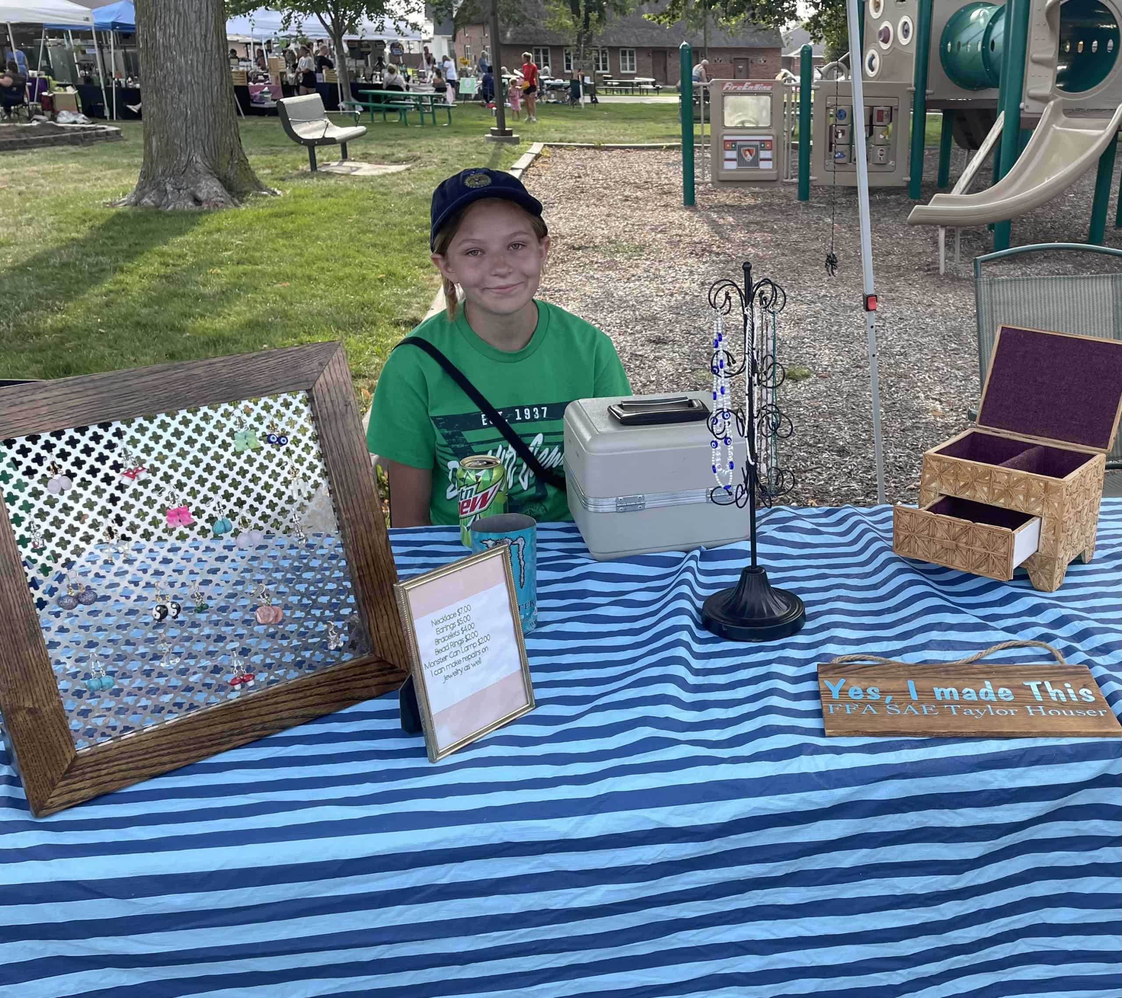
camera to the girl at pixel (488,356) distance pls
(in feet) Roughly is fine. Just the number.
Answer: 7
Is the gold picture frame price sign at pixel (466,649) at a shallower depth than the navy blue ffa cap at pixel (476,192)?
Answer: yes
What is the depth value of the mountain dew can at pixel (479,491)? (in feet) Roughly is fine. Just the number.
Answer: 6
